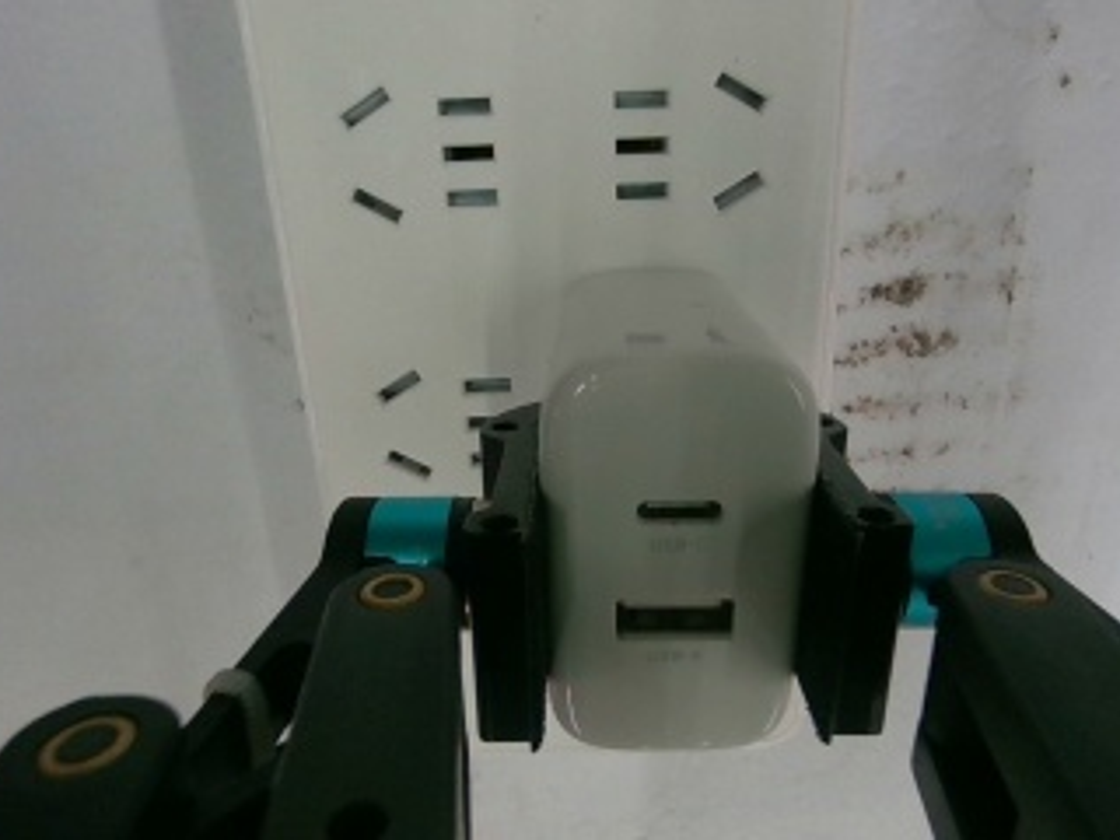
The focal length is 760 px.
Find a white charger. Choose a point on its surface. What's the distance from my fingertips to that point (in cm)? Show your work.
Where the fingertips would meet: at (636, 476), depth ≈ 11.2 cm
White charger: at (677, 411), depth ≈ 7.8 cm
Ahead = object depth − fingertip depth = 7.8 − 11.2 = -3.4 cm
Right of the fingertips ≈ 0.1 cm
Down from the fingertips ≈ -0.9 cm
Straight-line distance = √(ahead² + right² + down²) = √((-3.4)² + 0.1² + (-0.9)²) = 3.5 cm
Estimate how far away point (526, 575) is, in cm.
7.7
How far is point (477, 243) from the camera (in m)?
0.115
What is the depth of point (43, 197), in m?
0.140
